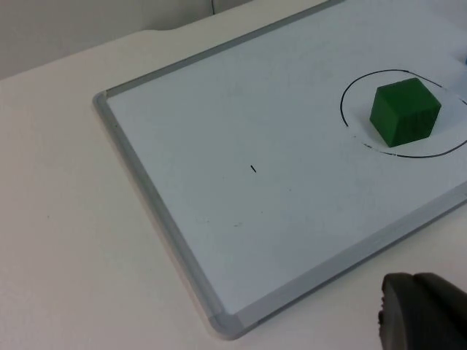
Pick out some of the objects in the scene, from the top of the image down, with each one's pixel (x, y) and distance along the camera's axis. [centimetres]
- green cube: [406, 111]; 47.4 cm
- whiteboard: [260, 160]; 51.9 cm

